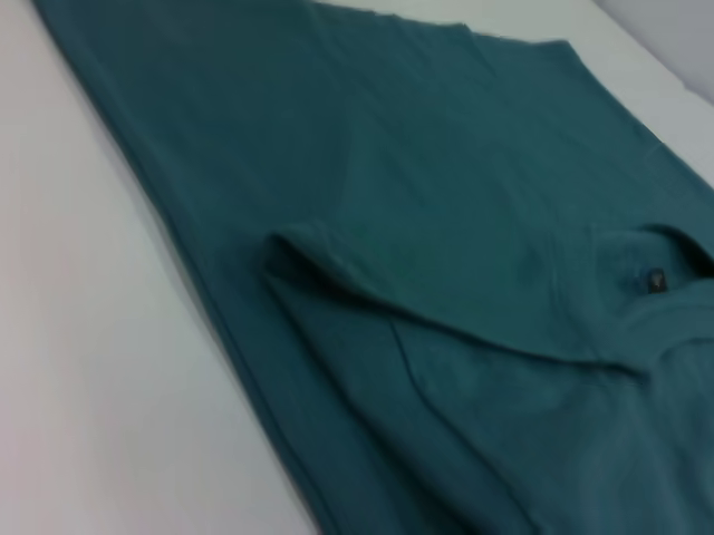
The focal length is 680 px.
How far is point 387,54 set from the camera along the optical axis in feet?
1.641

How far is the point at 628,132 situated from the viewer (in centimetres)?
62.5

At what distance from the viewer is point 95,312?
0.743ft

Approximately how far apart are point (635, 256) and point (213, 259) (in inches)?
11.45

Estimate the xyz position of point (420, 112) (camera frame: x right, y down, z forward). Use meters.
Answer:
(0.047, -0.107, 0.454)

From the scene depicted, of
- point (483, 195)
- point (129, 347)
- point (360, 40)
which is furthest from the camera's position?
point (360, 40)

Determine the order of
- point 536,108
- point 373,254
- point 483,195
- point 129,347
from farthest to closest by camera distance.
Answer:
point 536,108
point 483,195
point 373,254
point 129,347

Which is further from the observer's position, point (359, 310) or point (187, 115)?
point (187, 115)

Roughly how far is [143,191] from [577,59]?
0.568 m

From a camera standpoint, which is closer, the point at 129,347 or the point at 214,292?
the point at 129,347

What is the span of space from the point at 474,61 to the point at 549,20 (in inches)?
11.15

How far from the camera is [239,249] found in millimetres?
279

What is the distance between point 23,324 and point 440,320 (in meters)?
0.168

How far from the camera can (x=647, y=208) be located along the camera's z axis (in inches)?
20.38

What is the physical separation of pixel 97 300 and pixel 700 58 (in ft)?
2.975

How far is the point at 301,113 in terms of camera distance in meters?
0.382

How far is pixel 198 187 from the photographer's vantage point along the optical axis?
0.968 ft

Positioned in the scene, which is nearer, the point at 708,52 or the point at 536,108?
the point at 536,108

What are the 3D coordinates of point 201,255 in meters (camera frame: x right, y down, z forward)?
(-0.058, -0.006, 0.266)

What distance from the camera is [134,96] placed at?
0.320m

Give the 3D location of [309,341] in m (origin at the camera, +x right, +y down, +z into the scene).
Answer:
(-0.015, 0.027, 0.258)

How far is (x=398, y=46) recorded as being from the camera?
0.521m

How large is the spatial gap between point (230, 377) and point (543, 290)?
0.642 ft
